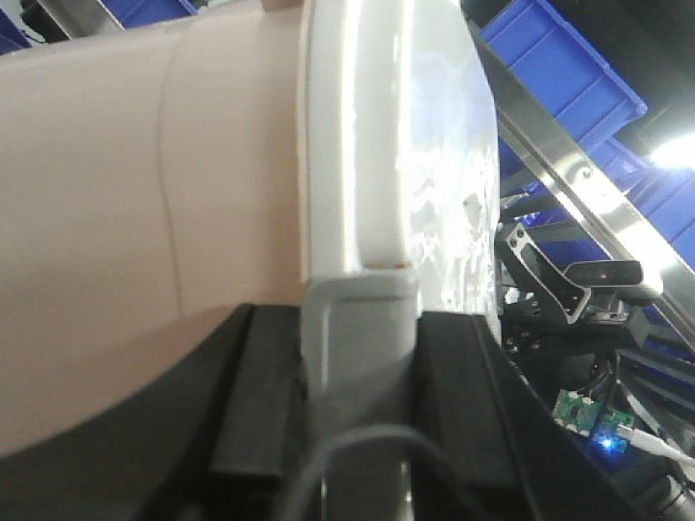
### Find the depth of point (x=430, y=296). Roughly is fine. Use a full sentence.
From the look of it, point (x=430, y=296) is 156 millimetres from the camera.

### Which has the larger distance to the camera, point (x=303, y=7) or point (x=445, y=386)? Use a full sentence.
When point (x=303, y=7) and point (x=445, y=386) are compared by camera distance, the farther is point (x=303, y=7).

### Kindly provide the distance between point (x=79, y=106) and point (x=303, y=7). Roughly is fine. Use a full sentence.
From point (x=79, y=106) to point (x=303, y=7) it is 52 millimetres.

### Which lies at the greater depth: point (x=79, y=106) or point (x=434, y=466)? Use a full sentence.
Of the two, point (x=79, y=106) and point (x=434, y=466), the farther is point (x=79, y=106).

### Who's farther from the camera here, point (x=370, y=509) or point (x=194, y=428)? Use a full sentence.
For point (x=370, y=509) versus point (x=194, y=428), the deeper object is point (x=370, y=509).

